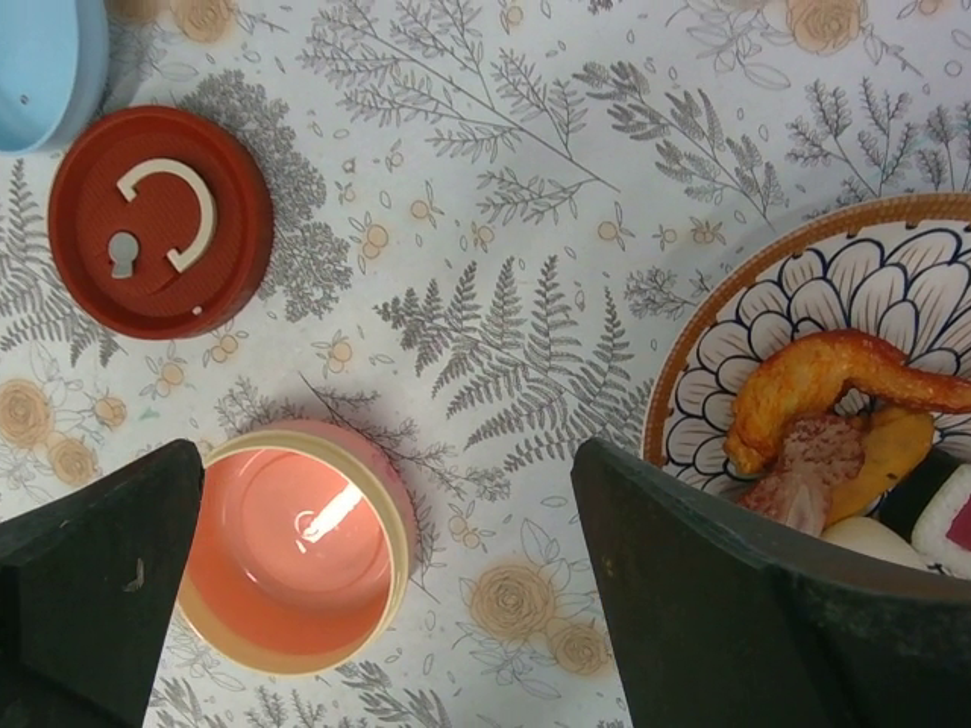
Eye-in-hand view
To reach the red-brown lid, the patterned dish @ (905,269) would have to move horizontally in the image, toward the left.
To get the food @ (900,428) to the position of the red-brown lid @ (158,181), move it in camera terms 32 centimeters to the left, 12 centimeters up and 6 centimeters forward.
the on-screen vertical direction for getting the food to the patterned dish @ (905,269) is up
